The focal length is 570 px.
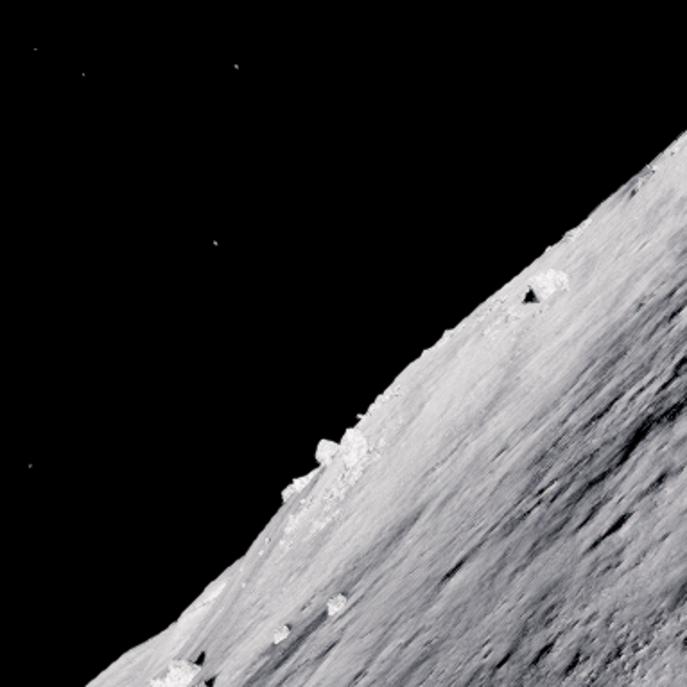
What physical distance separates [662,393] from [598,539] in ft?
20.6

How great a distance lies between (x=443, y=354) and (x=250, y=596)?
3046 centimetres

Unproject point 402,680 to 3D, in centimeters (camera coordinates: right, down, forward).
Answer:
(152, 840, 1412)

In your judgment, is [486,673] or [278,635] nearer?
[486,673]

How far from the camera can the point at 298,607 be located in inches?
1441

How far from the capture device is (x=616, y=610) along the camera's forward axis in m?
9.18

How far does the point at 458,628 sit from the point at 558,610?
13.2 ft

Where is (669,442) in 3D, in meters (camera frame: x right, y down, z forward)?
(7.65, 2.32, 12.95)

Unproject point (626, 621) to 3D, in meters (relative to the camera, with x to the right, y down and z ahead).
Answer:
(4.46, 4.37, 8.71)

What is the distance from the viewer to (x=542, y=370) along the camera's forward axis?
35095 mm

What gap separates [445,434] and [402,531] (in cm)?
1205

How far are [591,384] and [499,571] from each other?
11917 mm

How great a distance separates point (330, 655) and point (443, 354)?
136 feet

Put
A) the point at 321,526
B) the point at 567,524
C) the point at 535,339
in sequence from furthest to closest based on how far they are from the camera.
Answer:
the point at 321,526, the point at 535,339, the point at 567,524

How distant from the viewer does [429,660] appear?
1377cm

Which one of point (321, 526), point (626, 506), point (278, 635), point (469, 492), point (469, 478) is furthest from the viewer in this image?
point (321, 526)

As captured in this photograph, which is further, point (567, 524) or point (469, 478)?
point (469, 478)

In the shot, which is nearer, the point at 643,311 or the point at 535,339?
the point at 643,311

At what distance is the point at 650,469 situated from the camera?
1261 cm

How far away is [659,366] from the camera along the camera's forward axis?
18394mm

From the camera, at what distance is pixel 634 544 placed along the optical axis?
10.5 metres

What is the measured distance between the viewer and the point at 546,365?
35454 mm

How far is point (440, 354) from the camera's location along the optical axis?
6162 cm
